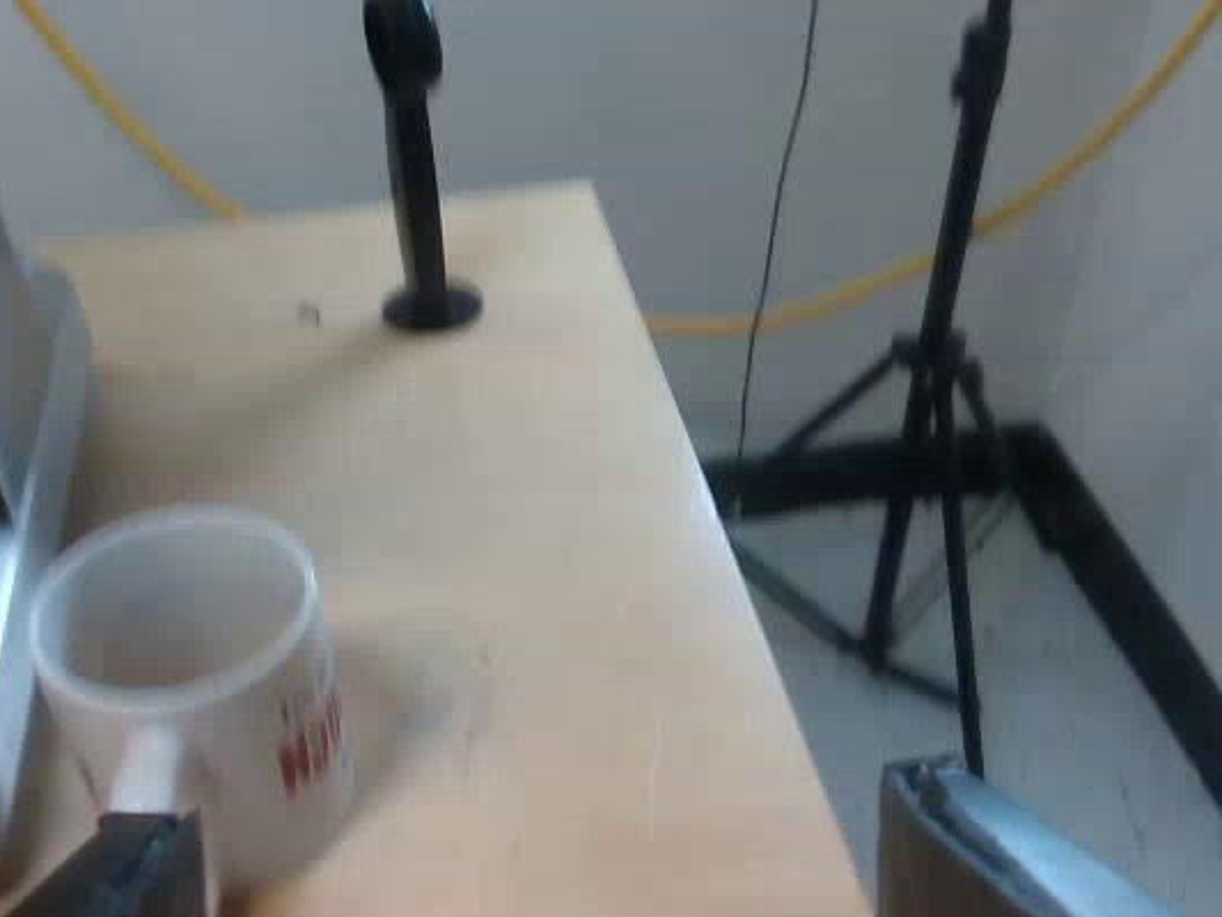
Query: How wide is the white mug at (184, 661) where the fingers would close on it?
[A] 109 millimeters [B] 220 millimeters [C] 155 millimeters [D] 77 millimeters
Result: [D] 77 millimeters
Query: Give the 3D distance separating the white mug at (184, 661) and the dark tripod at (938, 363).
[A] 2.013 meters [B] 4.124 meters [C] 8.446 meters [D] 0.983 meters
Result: [D] 0.983 meters
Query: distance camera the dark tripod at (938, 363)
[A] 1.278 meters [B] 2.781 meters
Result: [A] 1.278 meters
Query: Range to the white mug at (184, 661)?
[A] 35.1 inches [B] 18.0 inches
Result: [B] 18.0 inches
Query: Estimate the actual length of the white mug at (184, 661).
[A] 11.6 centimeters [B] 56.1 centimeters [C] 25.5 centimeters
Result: [A] 11.6 centimeters
